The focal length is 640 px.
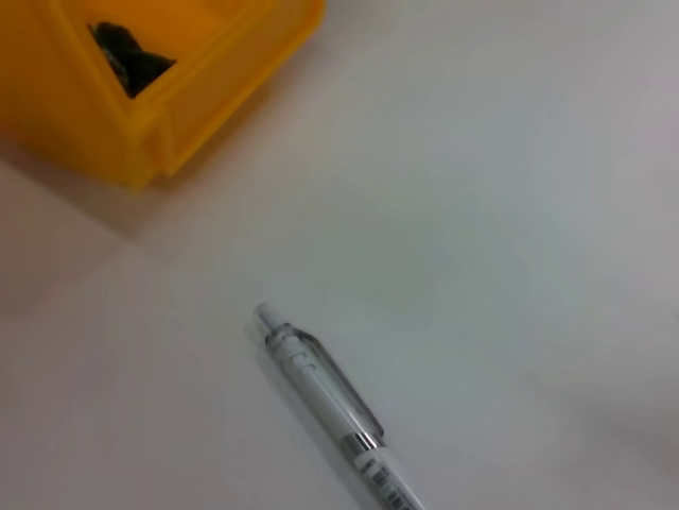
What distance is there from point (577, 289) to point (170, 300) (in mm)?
159

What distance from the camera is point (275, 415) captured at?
213 mm

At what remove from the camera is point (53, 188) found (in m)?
0.247

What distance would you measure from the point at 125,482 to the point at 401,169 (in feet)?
0.541

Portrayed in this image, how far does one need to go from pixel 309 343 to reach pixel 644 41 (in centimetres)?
27.5

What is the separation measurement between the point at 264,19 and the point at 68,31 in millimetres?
85

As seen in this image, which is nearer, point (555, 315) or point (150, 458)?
point (150, 458)

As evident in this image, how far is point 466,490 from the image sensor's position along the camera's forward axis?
210 mm

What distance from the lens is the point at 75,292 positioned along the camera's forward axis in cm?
22.6

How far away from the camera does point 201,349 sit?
22.2 cm

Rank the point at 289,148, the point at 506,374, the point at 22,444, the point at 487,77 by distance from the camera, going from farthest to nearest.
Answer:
the point at 487,77, the point at 289,148, the point at 506,374, the point at 22,444

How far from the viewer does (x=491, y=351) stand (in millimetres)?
240

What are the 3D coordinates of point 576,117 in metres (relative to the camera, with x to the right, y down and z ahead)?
(0.119, -0.069, 0.319)

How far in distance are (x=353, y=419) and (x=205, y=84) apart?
121mm

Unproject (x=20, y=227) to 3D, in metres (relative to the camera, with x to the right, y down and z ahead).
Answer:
(-0.113, -0.011, 0.236)

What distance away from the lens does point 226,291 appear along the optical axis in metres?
0.235

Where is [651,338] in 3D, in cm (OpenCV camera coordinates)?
(12.5, 3.2, 25.5)

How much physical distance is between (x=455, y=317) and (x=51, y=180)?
16.3 centimetres

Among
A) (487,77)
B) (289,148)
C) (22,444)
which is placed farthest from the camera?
(487,77)

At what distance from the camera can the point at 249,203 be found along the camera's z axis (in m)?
0.259

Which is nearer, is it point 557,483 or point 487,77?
point 557,483

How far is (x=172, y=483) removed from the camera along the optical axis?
7.75 inches

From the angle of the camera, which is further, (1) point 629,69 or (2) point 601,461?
(1) point 629,69
